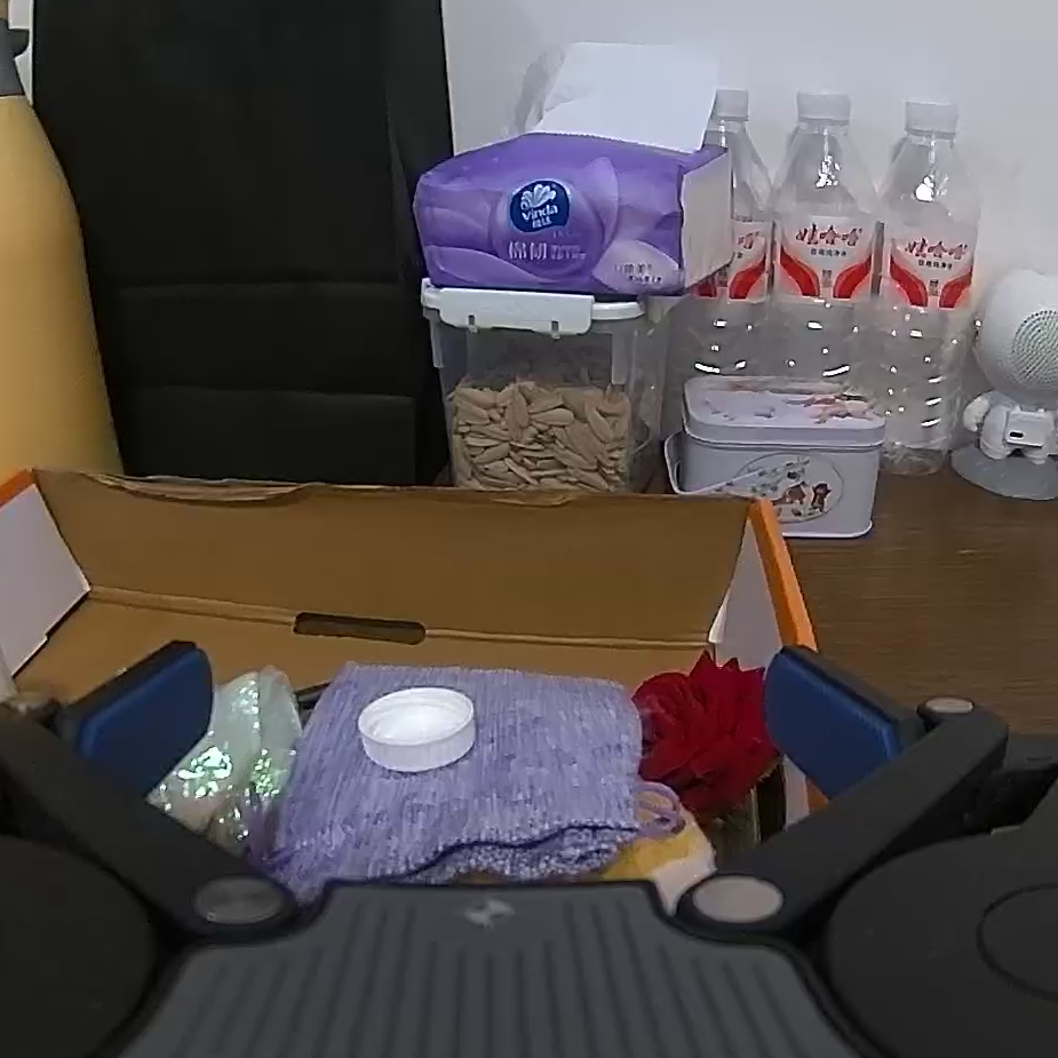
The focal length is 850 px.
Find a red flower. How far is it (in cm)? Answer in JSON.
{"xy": [708, 746], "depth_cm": 22.5}
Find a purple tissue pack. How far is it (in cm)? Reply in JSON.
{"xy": [569, 214], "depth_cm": 38.0}
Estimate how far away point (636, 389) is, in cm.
42.2
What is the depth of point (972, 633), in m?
0.33
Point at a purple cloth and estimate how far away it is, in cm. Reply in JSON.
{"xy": [543, 793], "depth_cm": 17.0}
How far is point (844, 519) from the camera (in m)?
0.42
